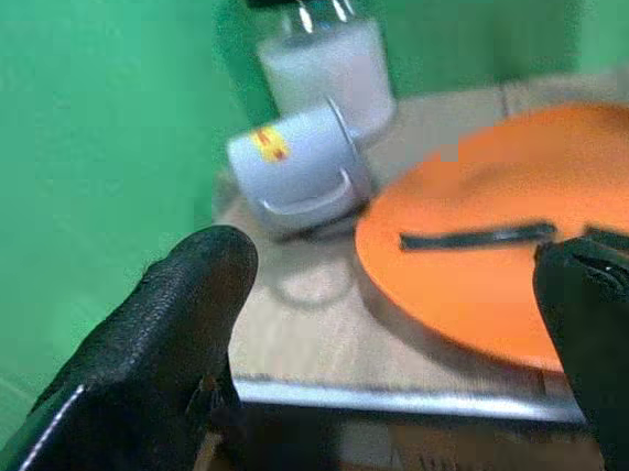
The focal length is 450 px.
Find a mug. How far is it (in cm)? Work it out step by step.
Position in the image: (300, 163)
Opposite edges: (244, 196), (357, 148)
Size in pixels = √((357 - 244)² + (196 - 148)²) = 123 px
True size ≈ 8.3 cm
Depth = focal length · true size / size in pixels = 450 · 8.3 / 123 = 30.4 cm
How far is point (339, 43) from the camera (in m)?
0.356
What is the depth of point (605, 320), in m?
0.074
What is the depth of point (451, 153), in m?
0.353
